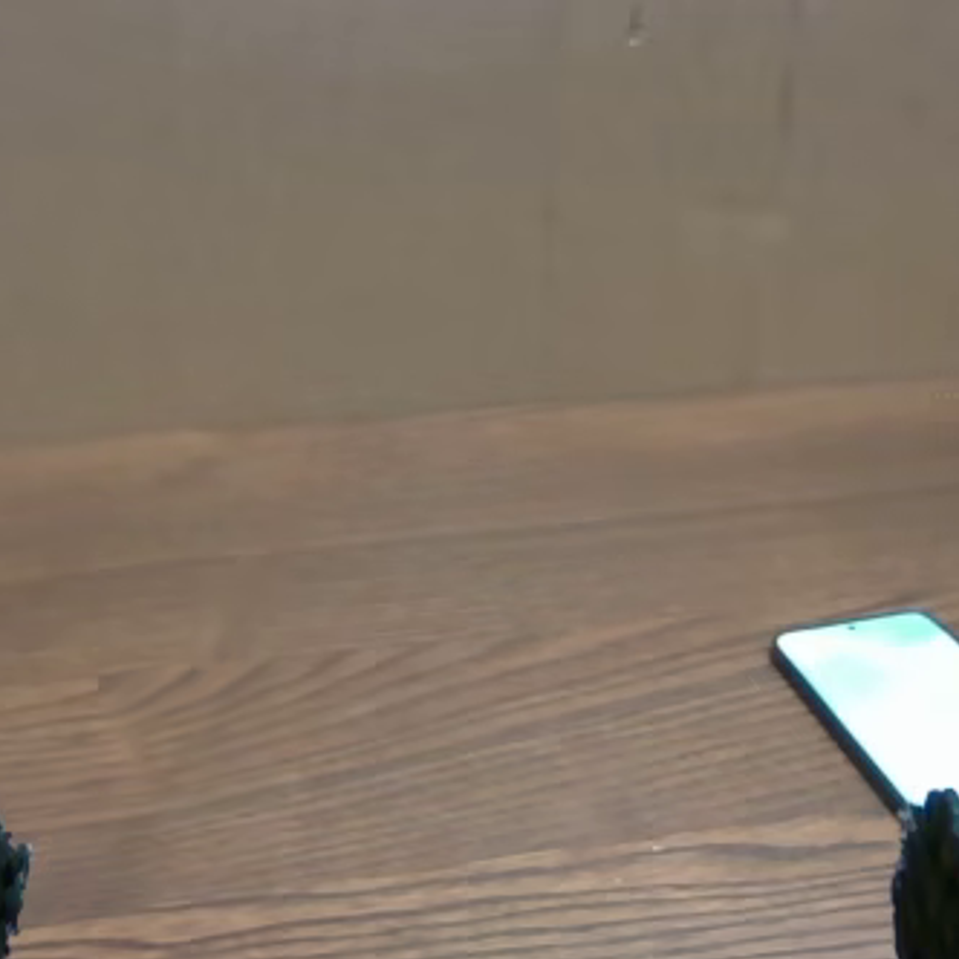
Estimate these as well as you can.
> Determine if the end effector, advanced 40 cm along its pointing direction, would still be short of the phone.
no
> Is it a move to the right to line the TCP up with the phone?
yes
